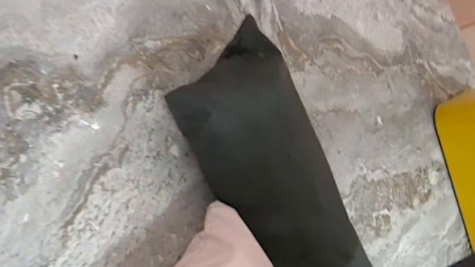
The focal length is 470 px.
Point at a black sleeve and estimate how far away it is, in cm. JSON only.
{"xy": [261, 161], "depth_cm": 23.1}
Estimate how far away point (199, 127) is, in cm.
22.8
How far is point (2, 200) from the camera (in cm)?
19.3
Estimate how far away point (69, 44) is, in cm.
22.4
